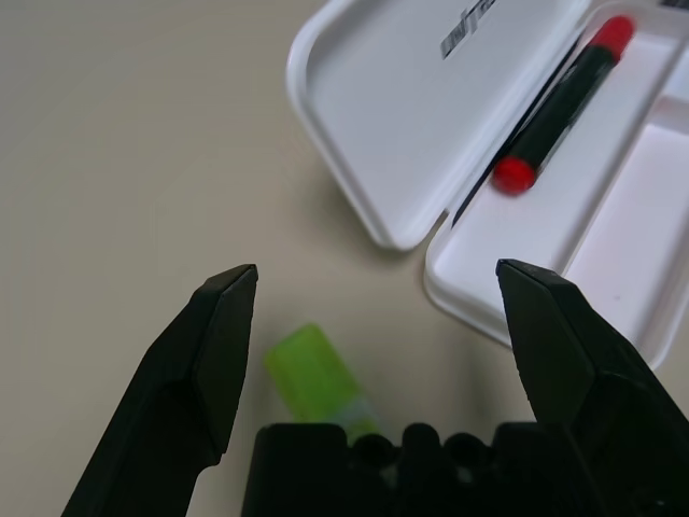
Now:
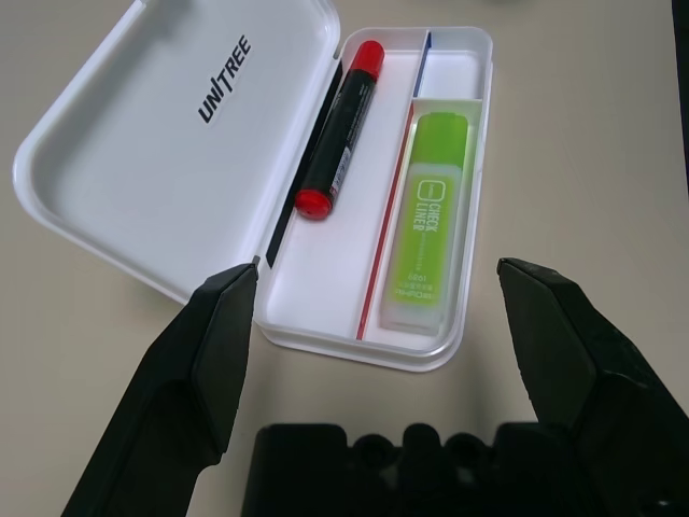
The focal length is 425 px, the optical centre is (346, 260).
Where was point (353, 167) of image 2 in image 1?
[564, 148]
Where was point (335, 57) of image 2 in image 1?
[578, 25]
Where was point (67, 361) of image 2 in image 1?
[235, 247]
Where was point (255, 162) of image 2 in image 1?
[470, 113]
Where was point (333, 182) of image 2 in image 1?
[544, 158]
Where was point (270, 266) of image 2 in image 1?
[452, 225]
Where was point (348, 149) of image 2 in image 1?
[568, 128]
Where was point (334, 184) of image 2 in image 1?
[544, 161]
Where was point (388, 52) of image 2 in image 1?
[639, 34]
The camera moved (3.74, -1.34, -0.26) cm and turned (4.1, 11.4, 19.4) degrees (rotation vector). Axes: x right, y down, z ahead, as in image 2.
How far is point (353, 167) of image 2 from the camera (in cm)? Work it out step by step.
Same point in image 1: (564, 148)
Lens distortion: small
Corrected for the turn = (564, 148) rotated by (-4.1, -11.4, -19.4) degrees = (425, 139)
Disparity in x = 425 - 353 = 72 px
Pixels from centre = 425 - 346 = 79 px
Depth = (focal length · move right - pixels from centre · move ahead) / disparity = (425 · 3.74 - 79 · (-0.26)) / 72 = (1589.5 - (-20.54)) / 72 = 1610.04 / 72 = 22.4 cm
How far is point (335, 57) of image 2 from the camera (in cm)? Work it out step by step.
Same point in image 1: (578, 25)
Lens distortion: small
Corrected for the turn = (578, 25) rotated by (-4.1, -11.4, -19.4) degrees = (398, 33)
Disparity in x = 398 - 335 = 63 px
Pixels from centre = 398 - 346 = 52 px
Depth = (focal length · move right - pixels from centre · move ahead) / disparity = (425 · 3.74 - 52 · (-0.26)) / 63 = (1589.5 - (-13.52)) / 63 = 1603.02 / 63 = 25.4 cm
